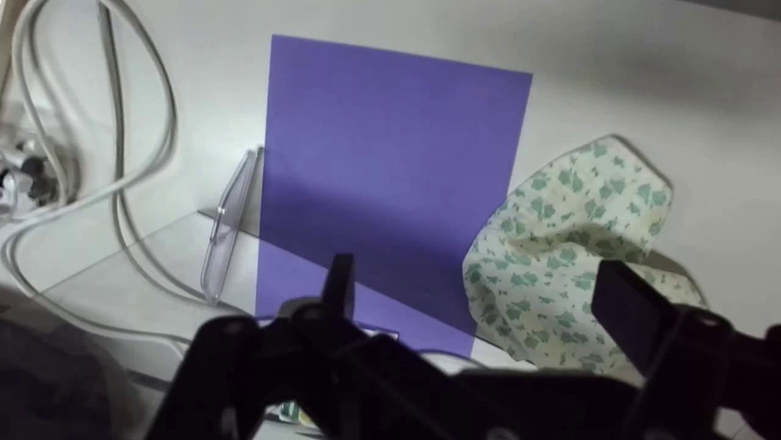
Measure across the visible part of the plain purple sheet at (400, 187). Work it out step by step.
Physical size: about 24.9 cm
Opposite edges: (264, 165), (499, 203)
Apparent size = sqrt((499 - 264)^2 + (203 - 165)^2) = 238 px
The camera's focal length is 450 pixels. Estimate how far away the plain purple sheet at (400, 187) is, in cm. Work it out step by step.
Distance from the camera = focal length * physical size / apparent size = 450 * 24.9 / 238 = 47.1 cm
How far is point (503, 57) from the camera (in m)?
0.42
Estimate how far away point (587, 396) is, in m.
0.09
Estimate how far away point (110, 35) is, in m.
0.46
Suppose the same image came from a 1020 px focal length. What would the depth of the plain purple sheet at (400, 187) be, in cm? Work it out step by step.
Distance from the camera = focal length * physical size / apparent size = 1020 * 24.9 / 238 = 106.7 cm
